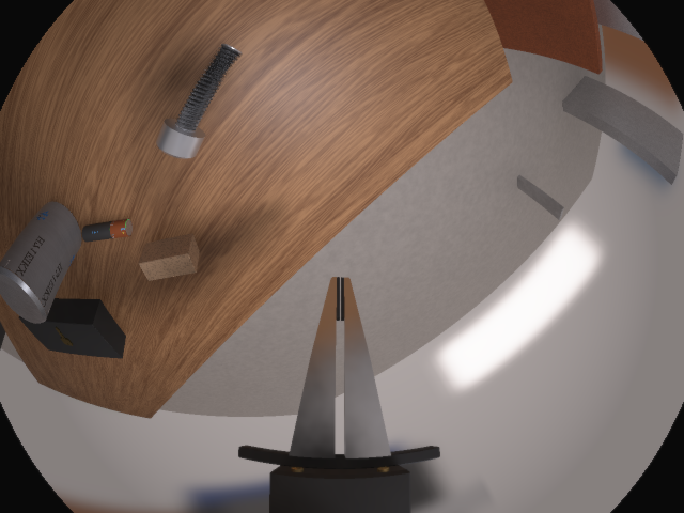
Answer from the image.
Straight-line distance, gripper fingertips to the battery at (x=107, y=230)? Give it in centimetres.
23.7
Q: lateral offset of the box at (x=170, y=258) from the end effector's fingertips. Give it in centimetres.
left by 16.5
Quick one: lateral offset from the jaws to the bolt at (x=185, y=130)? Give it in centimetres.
left by 11.4
